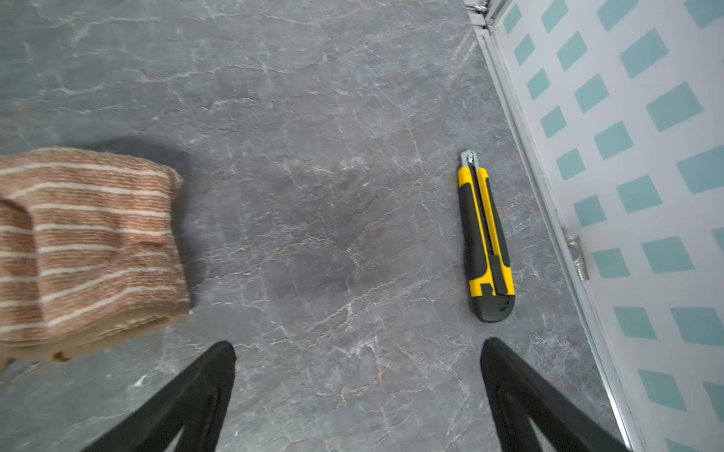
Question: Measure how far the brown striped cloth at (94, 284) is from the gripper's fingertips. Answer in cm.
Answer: 17.3 centimetres

